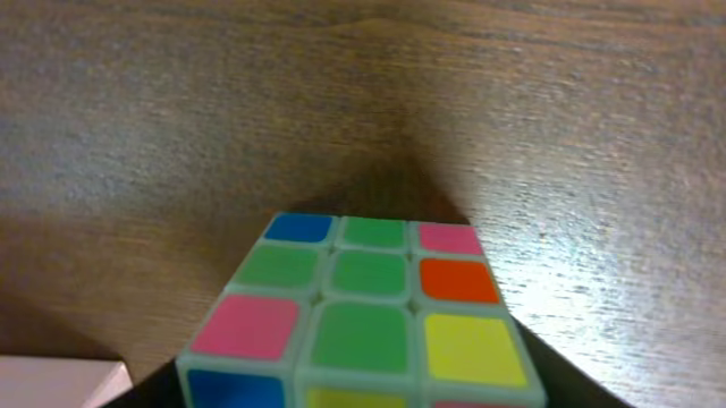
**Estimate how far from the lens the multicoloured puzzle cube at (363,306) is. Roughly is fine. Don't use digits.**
seven centimetres

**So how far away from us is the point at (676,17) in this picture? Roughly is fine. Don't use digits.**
eight centimetres

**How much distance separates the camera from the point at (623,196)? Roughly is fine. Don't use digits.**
ten centimetres

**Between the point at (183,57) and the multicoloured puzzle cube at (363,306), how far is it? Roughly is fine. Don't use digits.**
eight centimetres

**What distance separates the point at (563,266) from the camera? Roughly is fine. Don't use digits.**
eleven centimetres

